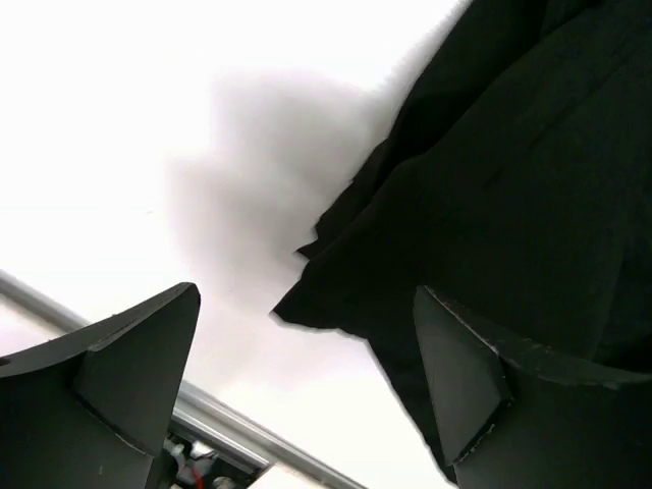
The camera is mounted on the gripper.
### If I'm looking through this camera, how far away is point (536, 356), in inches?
roughly 3.2 in

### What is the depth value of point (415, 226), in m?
roughly 0.204 m

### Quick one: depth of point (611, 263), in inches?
roughly 7.8 in

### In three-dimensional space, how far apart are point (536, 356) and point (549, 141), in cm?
roughly 14.1 cm

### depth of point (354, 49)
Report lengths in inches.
roughly 7.9 in

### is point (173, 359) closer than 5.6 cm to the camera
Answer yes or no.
no

